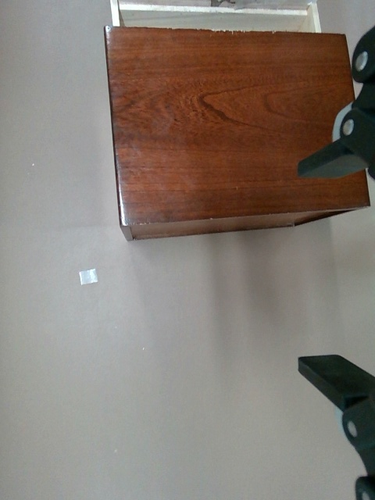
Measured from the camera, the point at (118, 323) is 555 mm away.
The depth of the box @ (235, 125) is 395 mm.
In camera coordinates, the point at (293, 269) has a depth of 616 mm.
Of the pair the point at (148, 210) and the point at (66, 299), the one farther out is the point at (66, 299).
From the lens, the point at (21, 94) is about 556 mm away.
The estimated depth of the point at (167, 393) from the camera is 560 mm.
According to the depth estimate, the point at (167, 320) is 570 mm from the camera.
